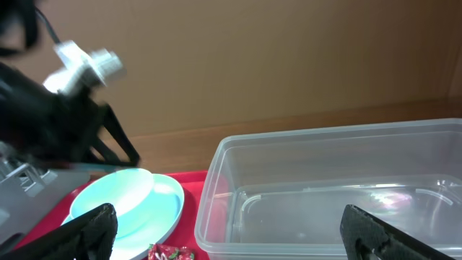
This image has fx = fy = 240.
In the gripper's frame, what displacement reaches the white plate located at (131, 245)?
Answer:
13.1 cm left, then 19.8 cm down, then 14.4 cm forward
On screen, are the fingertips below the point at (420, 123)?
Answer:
Yep
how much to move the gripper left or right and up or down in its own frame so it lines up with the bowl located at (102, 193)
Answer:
20.1 cm left, then 17.3 cm down
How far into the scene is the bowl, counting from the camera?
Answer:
36.6 cm
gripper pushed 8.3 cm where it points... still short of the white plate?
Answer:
Yep
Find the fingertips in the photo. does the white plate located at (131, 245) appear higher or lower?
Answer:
Lower
